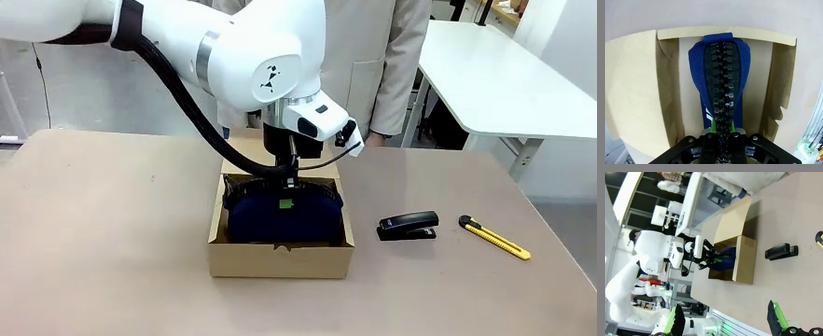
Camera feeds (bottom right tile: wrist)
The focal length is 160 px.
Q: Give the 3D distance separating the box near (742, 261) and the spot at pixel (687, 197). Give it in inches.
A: 79 in
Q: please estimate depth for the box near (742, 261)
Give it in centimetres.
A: 60 cm
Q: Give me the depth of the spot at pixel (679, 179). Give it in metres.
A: 5.59 m
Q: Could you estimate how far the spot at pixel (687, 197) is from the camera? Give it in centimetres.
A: 232 cm
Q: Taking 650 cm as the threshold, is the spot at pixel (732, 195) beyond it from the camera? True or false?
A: false
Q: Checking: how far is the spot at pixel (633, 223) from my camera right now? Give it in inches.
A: 229 in
